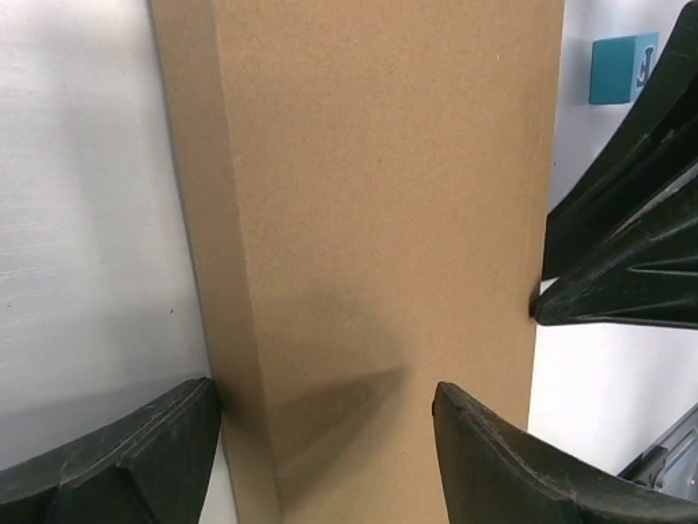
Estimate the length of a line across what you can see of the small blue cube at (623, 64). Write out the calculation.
Physical span ≈ 2.9 cm
Edge pixels: (623, 37), (623, 102)
Apparent span = 102 - 37 = 65 px
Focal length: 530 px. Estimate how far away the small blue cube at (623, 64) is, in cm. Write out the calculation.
Depth = focal length * physical span / apparent span = 530 * 2.9 / 65 = 23.6 cm
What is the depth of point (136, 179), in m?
0.12
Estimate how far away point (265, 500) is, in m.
0.14
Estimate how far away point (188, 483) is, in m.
0.13
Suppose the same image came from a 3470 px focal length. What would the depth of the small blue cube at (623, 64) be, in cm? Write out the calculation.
Depth = focal length * physical span / apparent span = 3470 * 2.9 / 65 = 154.8 cm
